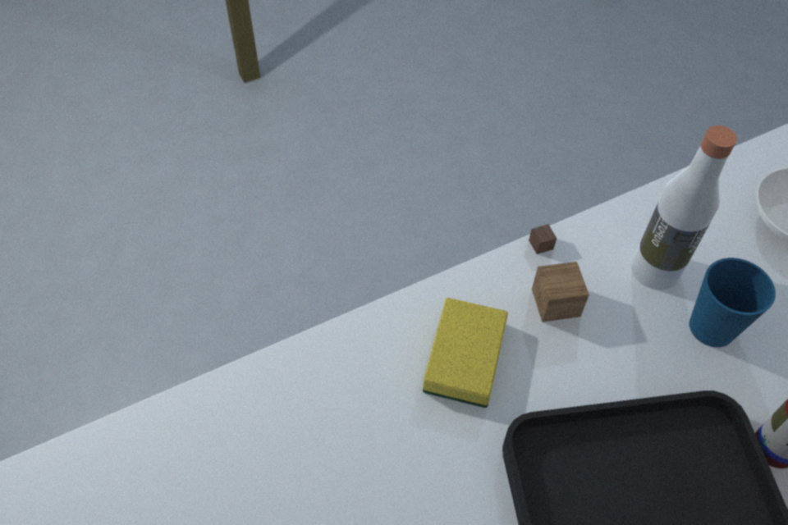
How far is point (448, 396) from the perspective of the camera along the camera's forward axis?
862 mm

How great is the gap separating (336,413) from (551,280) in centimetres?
28.5

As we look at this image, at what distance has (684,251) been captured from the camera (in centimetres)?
89.1

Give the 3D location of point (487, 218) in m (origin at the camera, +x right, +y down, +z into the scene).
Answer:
(0.222, -0.105, 1.878)

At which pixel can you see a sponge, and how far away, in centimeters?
(465, 353), 86.7 centimeters

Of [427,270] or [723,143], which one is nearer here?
[723,143]

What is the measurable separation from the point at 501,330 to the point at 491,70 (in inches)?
56.92

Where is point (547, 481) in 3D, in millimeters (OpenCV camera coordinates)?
(157, 225, 810)

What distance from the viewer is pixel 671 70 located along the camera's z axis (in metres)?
2.198

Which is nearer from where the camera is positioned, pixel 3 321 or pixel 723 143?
pixel 723 143

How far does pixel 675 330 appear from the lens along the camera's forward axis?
92.1cm

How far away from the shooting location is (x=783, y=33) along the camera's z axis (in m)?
2.299

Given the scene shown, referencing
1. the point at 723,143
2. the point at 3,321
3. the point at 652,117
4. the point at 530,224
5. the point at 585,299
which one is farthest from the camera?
the point at 652,117

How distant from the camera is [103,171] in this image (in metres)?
1.947

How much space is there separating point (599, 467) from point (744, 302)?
26.2cm

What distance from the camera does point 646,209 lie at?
3.372 feet

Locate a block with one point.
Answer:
[560, 291]

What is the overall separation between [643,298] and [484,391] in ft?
0.812

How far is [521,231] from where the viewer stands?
6.092 feet
